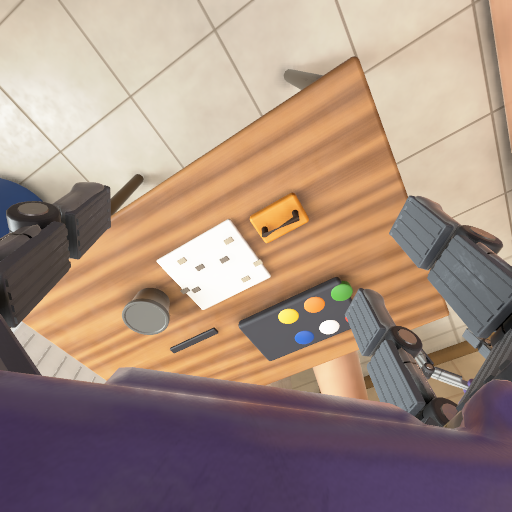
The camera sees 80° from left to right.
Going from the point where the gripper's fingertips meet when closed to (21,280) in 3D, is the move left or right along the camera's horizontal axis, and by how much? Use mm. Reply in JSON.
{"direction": "left", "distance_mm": 62}

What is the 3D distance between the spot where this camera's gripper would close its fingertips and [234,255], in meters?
0.430

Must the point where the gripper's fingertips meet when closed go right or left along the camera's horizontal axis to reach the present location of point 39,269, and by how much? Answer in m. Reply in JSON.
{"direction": "left", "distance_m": 0.062}

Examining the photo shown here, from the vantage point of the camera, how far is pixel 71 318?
2.187 feet

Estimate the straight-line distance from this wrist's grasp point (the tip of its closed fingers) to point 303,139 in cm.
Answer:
37.5

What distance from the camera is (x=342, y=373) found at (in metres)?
1.357

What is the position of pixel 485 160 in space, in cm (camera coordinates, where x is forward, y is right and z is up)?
(133.3, 100.5, 41.8)

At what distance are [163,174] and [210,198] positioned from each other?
0.928m

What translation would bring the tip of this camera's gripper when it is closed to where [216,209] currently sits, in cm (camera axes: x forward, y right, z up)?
(38.6, -6.6, 7.2)

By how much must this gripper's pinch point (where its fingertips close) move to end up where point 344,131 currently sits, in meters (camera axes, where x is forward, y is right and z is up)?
(0.319, 0.139, 0.181)

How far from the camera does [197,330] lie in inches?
27.22

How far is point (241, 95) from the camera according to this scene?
1185 mm

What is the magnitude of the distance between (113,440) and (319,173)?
512 millimetres

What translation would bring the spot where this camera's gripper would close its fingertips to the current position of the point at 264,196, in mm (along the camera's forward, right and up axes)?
(374, 18, 92)

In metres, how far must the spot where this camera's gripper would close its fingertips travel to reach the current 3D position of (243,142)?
0.366

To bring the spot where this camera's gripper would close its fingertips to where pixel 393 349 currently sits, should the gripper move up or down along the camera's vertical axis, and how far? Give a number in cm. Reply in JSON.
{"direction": "down", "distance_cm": 5.0}

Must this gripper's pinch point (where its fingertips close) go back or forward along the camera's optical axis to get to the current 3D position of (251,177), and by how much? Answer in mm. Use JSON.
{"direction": "forward", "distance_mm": 356}

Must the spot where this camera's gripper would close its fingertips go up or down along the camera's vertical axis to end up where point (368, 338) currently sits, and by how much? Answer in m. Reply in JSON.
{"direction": "down", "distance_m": 0.050}

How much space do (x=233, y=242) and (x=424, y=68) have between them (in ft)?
3.683

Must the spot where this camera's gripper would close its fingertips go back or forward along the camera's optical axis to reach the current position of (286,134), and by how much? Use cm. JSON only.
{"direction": "forward", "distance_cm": 32.0}
